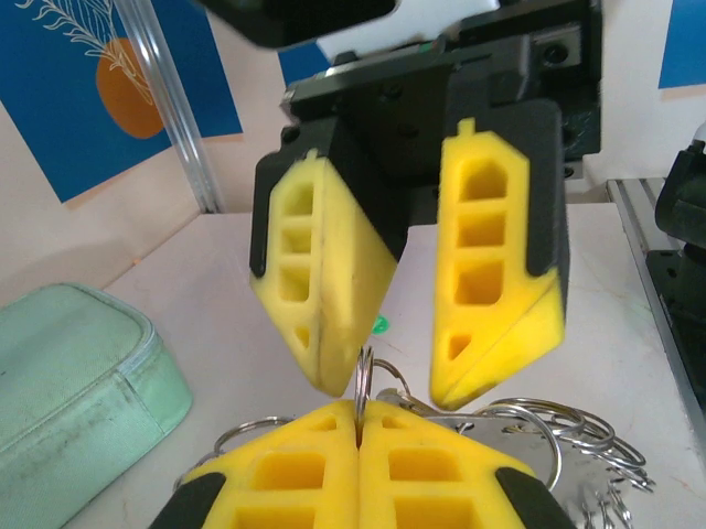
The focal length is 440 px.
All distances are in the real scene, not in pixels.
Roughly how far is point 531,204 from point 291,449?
67mm

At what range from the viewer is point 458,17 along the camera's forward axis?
0.117 meters

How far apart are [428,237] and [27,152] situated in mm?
559

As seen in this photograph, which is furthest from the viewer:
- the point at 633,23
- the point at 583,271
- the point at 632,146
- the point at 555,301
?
the point at 632,146

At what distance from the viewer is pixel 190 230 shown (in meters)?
0.784

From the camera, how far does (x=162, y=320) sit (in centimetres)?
54.6

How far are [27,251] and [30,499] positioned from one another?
0.402m

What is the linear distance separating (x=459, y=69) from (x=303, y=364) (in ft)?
0.279

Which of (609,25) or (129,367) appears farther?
(609,25)

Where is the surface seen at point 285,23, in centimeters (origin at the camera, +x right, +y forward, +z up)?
(-1.6, 10.1, 5.7)

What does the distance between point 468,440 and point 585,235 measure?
0.526 meters

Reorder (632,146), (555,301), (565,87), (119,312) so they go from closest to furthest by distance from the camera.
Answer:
(555,301), (565,87), (119,312), (632,146)

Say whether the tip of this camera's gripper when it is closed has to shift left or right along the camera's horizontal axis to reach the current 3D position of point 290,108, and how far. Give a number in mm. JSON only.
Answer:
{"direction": "left", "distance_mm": 21}

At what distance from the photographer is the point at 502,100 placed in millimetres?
100

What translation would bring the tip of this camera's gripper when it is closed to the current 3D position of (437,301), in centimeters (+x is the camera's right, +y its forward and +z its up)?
(1.7, 0.4, 2.6)

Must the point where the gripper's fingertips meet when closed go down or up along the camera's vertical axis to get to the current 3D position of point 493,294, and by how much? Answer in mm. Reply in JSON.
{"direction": "up", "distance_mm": 28}

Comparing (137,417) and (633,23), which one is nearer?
(137,417)

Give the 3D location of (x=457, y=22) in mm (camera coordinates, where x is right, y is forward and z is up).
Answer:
(28, 118, 66)

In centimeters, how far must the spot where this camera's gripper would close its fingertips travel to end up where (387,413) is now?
1.2

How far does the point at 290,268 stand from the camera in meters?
0.118

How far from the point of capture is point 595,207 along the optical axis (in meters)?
0.576

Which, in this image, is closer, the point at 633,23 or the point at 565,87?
the point at 565,87

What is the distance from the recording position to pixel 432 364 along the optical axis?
9.7 cm

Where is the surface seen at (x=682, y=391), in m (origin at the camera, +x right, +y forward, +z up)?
(0.248, 0.324, -0.097)

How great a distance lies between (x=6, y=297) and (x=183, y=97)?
1.460 feet

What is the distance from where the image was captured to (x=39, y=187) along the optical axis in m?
0.600

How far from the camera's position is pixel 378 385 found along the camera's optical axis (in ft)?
1.266
